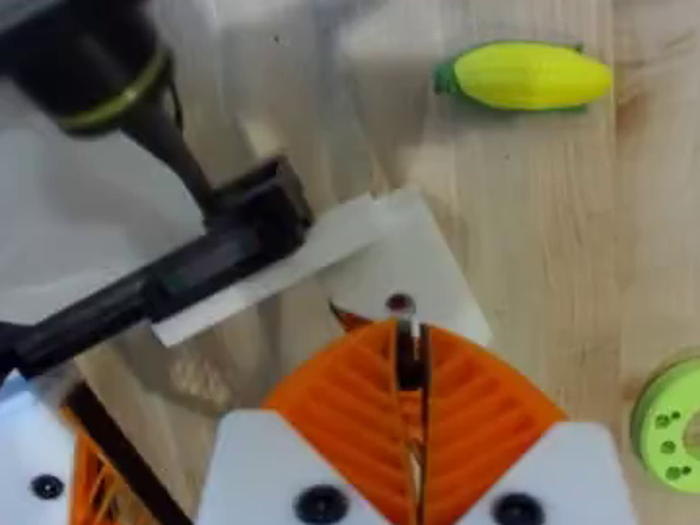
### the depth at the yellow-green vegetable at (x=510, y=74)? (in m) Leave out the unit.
0.348

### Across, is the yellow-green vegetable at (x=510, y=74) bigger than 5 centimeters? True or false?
false

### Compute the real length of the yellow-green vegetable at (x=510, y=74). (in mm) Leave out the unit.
90

